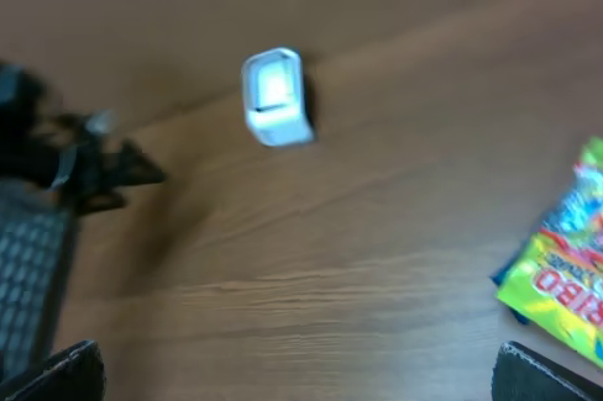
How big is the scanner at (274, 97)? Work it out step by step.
Physical size ≈ 14.4 cm
Opposite edges: (266, 50), (283, 144)
Apparent size = √((283 − 266)² + (144 − 50)²) = 96 px
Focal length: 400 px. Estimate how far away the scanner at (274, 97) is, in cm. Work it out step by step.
Depth = focal length × physical size ÷ apparent size = 400 × 14.4 ÷ 96 = 60.0 cm
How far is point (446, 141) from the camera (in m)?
0.53
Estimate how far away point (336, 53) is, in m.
0.68
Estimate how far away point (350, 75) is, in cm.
64.8
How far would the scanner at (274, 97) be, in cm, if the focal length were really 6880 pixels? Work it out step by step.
Depth = focal length × physical size ÷ apparent size = 6880 × 14.4 ÷ 96 = 1032.0 cm
